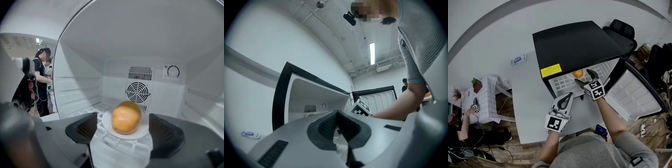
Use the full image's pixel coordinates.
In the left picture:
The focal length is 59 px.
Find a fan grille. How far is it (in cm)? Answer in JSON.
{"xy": [140, 91], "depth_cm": 22.9}
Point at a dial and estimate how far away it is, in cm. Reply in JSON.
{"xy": [173, 71], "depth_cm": 17.4}
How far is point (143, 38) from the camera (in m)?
0.123
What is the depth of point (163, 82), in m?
0.194
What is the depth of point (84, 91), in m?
0.215
